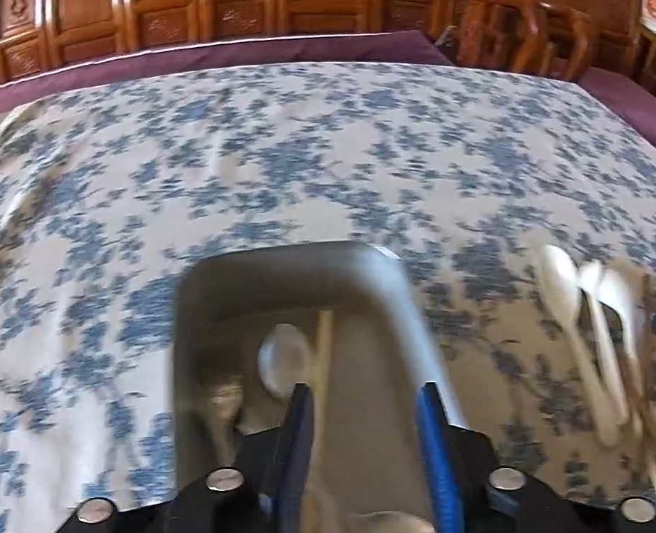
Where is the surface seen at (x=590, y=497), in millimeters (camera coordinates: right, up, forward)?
(143, -127, 186)

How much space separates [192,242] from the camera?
0.32 meters

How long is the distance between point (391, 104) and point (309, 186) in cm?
21.7

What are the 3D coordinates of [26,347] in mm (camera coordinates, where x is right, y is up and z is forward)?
(-210, -52, 247)

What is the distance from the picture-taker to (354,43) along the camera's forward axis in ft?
3.47

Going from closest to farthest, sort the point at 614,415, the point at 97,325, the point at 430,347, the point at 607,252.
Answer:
the point at 430,347 < the point at 614,415 < the point at 97,325 < the point at 607,252

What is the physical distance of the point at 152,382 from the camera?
237 mm

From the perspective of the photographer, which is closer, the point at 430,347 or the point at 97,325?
the point at 430,347

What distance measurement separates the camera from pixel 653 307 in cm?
28.9

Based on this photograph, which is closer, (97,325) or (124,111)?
(97,325)

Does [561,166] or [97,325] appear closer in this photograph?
[97,325]

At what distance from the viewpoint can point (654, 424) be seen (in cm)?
21.2

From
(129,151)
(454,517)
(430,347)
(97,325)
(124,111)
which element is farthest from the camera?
(124,111)

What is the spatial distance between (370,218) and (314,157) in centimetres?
10.3

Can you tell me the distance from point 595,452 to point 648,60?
1.60m

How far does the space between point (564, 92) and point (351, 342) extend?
2.135ft

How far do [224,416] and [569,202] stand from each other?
368mm

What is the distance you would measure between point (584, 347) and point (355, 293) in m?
0.16

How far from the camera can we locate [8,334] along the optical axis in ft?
0.83

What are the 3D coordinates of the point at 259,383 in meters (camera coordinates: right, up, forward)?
(-0.039, -0.065, 0.237)

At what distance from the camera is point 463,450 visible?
0.08 meters

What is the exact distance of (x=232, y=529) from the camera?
0.217 feet

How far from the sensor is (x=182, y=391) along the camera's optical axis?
0.19 meters
